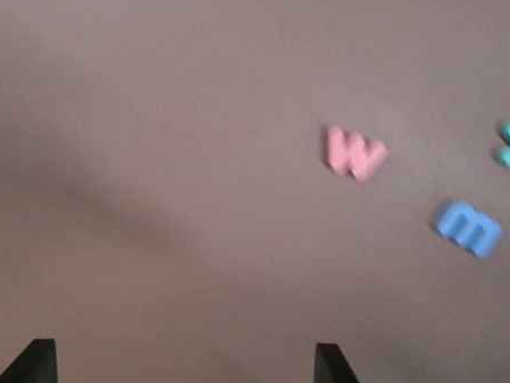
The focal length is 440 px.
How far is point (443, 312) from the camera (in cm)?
29.7
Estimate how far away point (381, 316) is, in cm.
29.6
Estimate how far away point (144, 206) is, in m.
0.28
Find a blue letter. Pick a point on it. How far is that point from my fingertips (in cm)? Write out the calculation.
Where the fingertips would meet: at (186, 364), depth ≈ 16.4 cm
Blue letter: at (472, 228), depth ≈ 27.8 cm
Ahead = object depth - fingertip depth = 27.8 - 16.4 = 11.4 cm
Right of the fingertips ≈ 17.4 cm
Down from the fingertips ≈ -4.3 cm
Total distance = sqrt(ahead^2 + right^2 + down^2) = sqrt(11.4^2 + 17.4^2 + (-4.3)^2) = 21.2 cm
